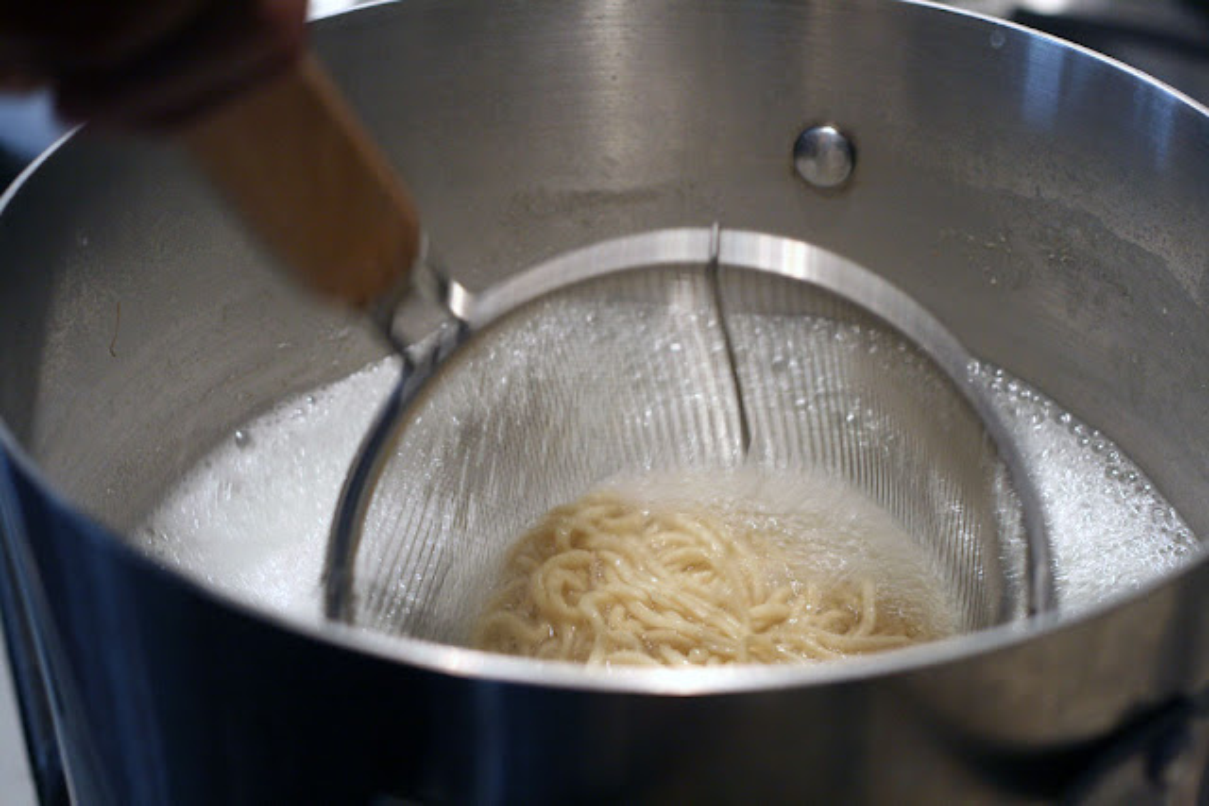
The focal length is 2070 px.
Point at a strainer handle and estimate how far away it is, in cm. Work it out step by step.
Position in the image: (312, 184)
Endpoints: (237, 97), (399, 289)
Size in pixels = sqrt((399 - 237)**2 + (289 - 97)**2) = 251 px
Actual size ~ 4.4 cm
Distance = focal length * actual size / size in pixels = 2070 * 4.4 / 251 = 36.3 cm
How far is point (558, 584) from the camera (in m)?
0.481
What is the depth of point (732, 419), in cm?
51.7
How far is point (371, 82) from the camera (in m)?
0.492
